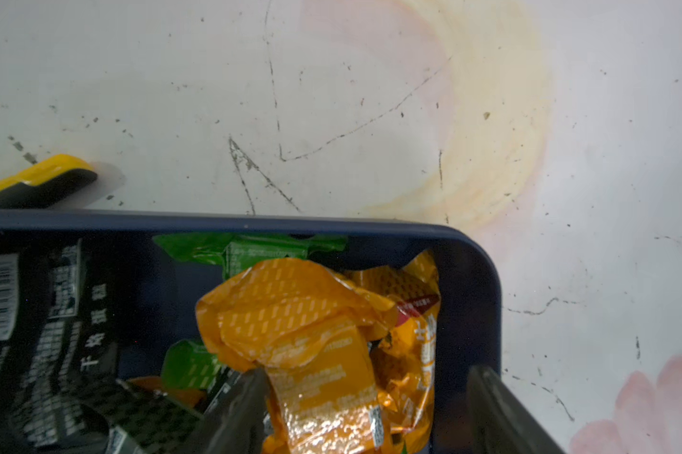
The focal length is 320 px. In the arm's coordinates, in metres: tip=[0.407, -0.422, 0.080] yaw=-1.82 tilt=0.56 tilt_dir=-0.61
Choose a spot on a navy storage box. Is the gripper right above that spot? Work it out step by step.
Navy storage box: at (474, 303)
Where the gripper would land: (360, 369)
Offset right in the picture: about 0.045 m
Offset up in the picture: about 0.017 m
Picture right, in the arm's axes = (cos(yaw), sin(yaw)) = (cos(-1.82), sin(-1.82)) = (-0.247, -0.969)
Picture up, in the arm's axes = (-sin(yaw), cos(yaw)) = (0.969, -0.247)
Move = offset right * picture right + offset up * picture up = 0.045 * (-0.247, -0.969) + 0.017 * (0.969, -0.247) = (0.005, -0.048) m
New position = tip + move = (0.407, -0.422) + (0.005, -0.048) = (0.412, -0.470) m
Distance to move = sqrt(0.005^2 + (-0.048)^2) = 0.048 m
Lined up (within 0.02 m)? 0.048 >= 0.02, so no
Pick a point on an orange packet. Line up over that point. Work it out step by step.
Orange packet: at (404, 352)
Where the gripper would land: (360, 369)
Offset right in the picture: about 0.023 m
Offset up in the picture: about -0.005 m (measured parallel to the ground, though from here the point appears above the landing spot)
Picture right, in the arm's axes = (cos(yaw), sin(yaw)) = (cos(-1.82), sin(-1.82)) = (-0.247, -0.969)
Picture up, in the arm's axes = (-sin(yaw), cos(yaw)) = (0.969, -0.247)
Move = offset right * picture right + offset up * picture up = 0.023 * (-0.247, -0.969) + (-0.005) * (0.969, -0.247) = (-0.011, -0.021) m
New position = tip + move = (0.407, -0.422) + (-0.011, -0.021) = (0.396, -0.443) m
Distance to move = sqrt((-0.011)^2 + (-0.021)^2) = 0.024 m
Lined up to begin with (within 0.02 m)? 0.024 >= 0.02, so no
